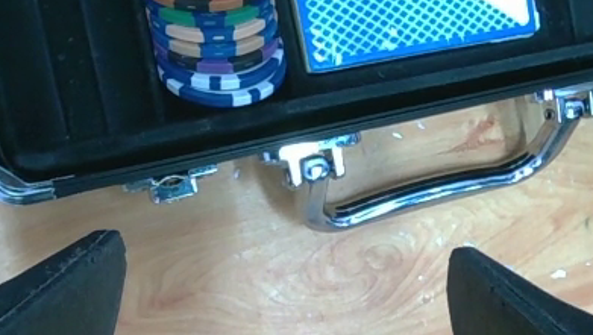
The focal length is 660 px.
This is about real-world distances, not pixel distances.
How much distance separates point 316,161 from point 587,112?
109 millimetres

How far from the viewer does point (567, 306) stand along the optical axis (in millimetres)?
104

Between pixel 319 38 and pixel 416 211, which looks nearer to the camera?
pixel 319 38

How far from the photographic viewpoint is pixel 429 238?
10.19 inches

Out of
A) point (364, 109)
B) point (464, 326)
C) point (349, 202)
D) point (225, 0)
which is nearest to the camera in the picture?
point (464, 326)

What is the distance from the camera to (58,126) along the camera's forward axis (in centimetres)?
20.5

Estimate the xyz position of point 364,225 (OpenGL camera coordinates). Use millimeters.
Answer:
(26, -22, -250)

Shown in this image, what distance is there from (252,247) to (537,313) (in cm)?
14.5

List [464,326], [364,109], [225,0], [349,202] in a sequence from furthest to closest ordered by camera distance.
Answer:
1. [349,202]
2. [364,109]
3. [225,0]
4. [464,326]

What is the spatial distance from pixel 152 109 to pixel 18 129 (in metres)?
0.04

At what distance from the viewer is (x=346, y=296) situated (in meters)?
0.25

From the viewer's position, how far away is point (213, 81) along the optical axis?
19.1cm

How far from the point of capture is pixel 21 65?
0.20 metres

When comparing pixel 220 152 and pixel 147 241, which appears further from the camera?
pixel 147 241

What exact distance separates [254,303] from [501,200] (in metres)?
0.11

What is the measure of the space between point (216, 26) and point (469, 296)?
10.6 centimetres

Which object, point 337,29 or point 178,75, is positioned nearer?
point 178,75

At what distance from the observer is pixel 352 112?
0.21 metres

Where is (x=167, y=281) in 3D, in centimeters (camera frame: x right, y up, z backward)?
(-4.5, -3.9, -22.6)

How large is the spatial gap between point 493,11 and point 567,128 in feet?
0.18

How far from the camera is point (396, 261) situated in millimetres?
254

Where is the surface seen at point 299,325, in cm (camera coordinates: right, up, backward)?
(0.1, -5.8, -24.2)

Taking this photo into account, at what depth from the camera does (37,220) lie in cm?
21.2
